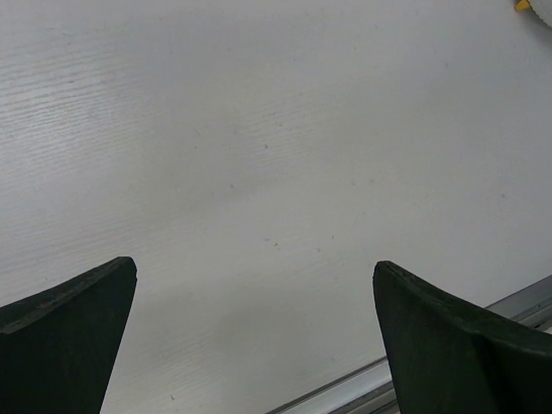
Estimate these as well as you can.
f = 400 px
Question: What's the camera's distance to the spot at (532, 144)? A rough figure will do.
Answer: Maybe 38 centimetres.

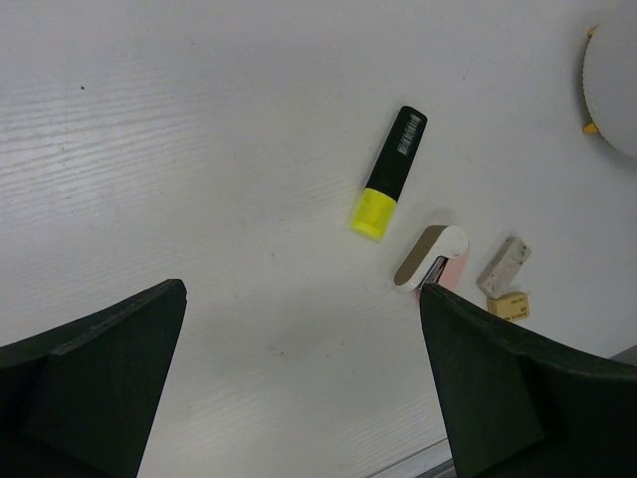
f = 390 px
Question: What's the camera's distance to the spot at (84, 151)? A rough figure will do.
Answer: Maybe 25 centimetres.

